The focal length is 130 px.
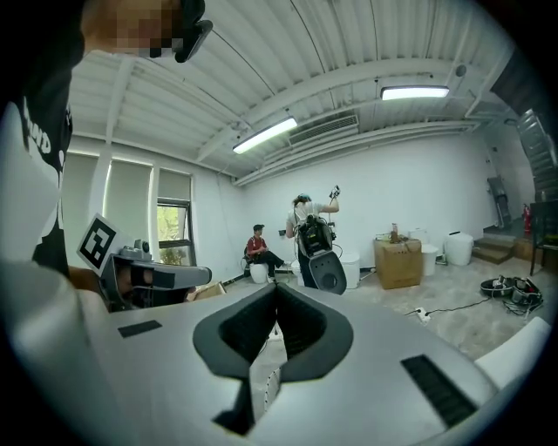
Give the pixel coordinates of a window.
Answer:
(170, 233)

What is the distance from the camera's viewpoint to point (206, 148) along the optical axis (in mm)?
2083

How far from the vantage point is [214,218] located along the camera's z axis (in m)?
2.80

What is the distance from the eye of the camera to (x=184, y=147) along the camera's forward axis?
2.03m

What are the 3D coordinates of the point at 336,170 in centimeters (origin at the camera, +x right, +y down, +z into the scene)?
(119.0, -106.0, 255.0)

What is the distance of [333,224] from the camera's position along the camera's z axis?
257.4 cm

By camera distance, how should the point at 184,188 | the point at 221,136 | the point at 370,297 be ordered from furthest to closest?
the point at 184,188, the point at 221,136, the point at 370,297

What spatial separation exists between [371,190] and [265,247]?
2481 mm

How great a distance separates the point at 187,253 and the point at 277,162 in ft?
8.91

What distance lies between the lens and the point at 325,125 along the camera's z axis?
6.064ft

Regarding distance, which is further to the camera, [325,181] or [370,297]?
[325,181]

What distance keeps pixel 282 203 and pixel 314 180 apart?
0.92 metres

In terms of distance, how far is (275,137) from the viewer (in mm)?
2326

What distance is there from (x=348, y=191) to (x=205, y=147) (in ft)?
9.51

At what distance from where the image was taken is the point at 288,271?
2977mm

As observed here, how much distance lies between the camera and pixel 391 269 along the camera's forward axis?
143.5 cm

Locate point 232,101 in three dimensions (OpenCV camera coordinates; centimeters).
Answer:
(-64.7, -164.3, 139.1)
